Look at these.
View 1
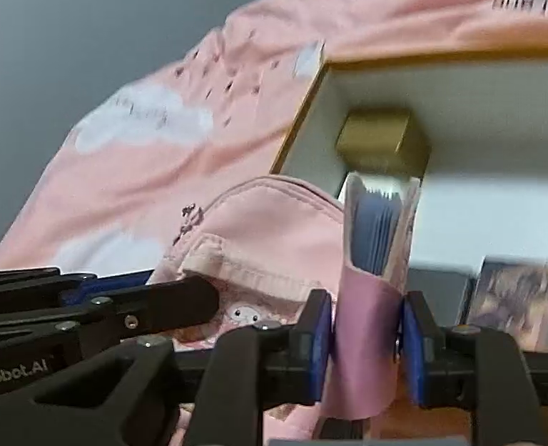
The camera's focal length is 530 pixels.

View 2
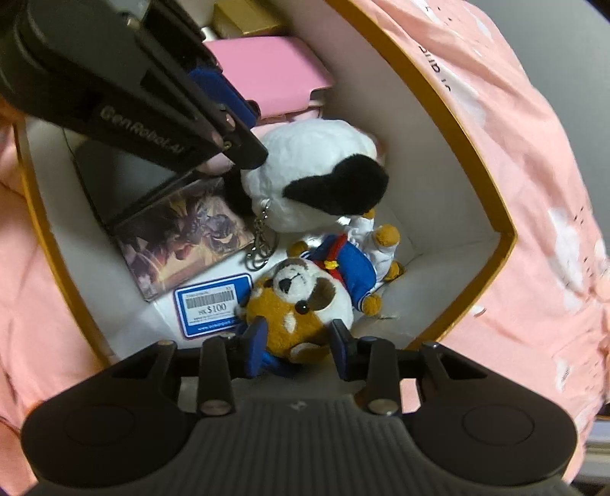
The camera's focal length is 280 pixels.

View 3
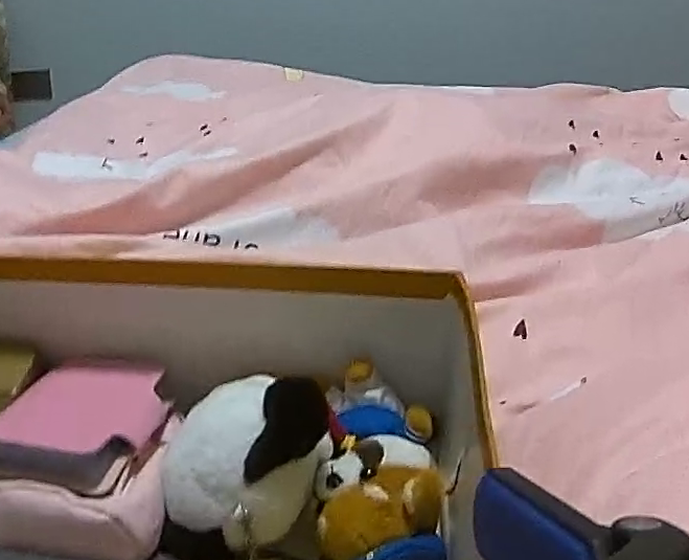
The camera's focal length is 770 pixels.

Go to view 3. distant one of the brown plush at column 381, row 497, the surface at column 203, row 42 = The surface at column 203, row 42.
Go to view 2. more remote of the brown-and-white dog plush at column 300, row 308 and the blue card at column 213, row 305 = The blue card.
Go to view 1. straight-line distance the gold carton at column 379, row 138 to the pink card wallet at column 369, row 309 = 32.4 centimetres.
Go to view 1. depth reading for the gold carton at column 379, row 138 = 43.6 centimetres.
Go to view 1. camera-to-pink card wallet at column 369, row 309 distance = 13.2 centimetres.
